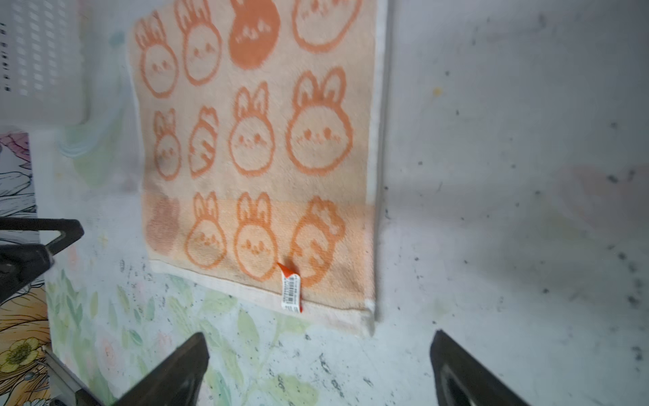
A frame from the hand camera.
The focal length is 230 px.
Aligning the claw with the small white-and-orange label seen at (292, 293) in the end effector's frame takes 1.8 centimeters to the left and 4.4 centimeters down.
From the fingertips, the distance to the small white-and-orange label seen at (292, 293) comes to 8.6 centimeters.
